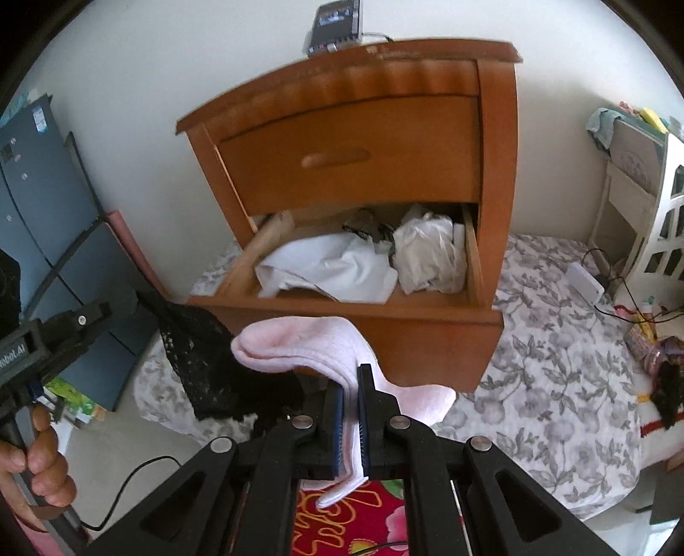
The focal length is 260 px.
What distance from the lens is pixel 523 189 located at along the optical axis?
0.562m

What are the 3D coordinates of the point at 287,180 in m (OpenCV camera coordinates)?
(-0.089, -0.184, 0.362)

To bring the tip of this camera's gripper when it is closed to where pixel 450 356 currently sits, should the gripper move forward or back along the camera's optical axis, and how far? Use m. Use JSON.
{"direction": "forward", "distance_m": 0.113}

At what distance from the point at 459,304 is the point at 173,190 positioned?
1186mm

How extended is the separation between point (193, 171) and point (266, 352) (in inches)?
40.91

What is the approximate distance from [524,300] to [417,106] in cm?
46.6

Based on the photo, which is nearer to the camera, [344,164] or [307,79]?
[307,79]

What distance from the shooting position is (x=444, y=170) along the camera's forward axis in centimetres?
29.2

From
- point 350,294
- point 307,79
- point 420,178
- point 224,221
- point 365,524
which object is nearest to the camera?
point 365,524

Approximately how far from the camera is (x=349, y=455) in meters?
0.105

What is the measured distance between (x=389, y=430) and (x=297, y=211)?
0.521 metres

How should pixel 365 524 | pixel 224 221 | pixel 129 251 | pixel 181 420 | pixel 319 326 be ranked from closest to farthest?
pixel 319 326, pixel 365 524, pixel 181 420, pixel 224 221, pixel 129 251

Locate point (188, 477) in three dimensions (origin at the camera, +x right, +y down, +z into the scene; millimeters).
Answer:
(-43, 48, 50)

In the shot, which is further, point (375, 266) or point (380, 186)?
point (375, 266)

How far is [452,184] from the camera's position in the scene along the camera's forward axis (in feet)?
0.997

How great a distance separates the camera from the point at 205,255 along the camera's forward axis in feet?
3.891

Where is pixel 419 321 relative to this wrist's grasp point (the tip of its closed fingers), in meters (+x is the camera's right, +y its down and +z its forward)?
(0.060, -0.019, 0.086)

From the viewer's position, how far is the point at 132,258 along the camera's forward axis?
1266 mm

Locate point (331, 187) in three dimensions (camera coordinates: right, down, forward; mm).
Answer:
(-23, -166, 356)

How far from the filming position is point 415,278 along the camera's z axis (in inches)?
14.01

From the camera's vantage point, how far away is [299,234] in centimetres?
53.4

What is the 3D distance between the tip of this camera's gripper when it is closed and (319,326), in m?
0.028

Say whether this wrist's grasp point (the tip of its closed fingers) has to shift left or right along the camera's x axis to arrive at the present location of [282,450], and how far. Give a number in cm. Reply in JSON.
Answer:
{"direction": "left", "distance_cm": 2.0}

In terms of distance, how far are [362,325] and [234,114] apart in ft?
1.109

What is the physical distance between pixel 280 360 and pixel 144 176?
1.338 metres

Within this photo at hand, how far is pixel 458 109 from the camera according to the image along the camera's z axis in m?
0.224
